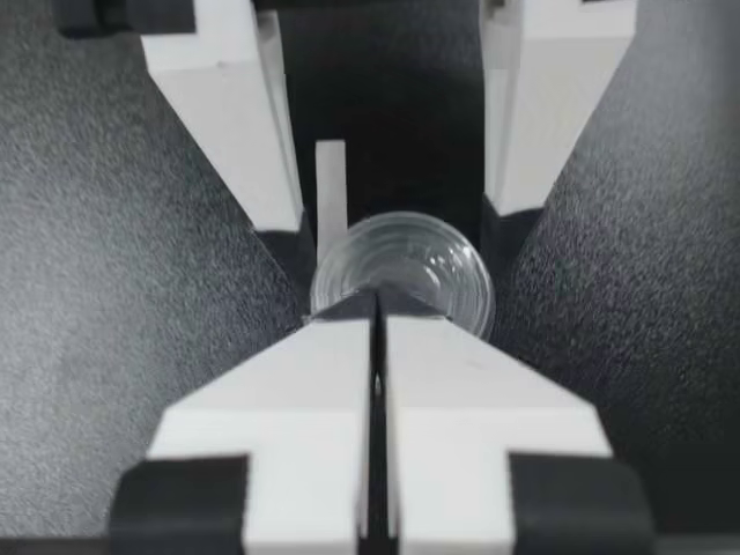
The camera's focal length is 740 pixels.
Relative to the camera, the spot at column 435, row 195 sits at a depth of 217 millimeters.
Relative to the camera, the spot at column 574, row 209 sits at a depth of 216 millimeters.
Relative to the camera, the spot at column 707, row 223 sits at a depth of 214 millimeters.
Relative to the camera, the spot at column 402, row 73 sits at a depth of 227 millimeters.
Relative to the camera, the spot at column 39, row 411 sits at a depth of 206 millimeters.
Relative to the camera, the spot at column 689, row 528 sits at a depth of 195 millimeters.
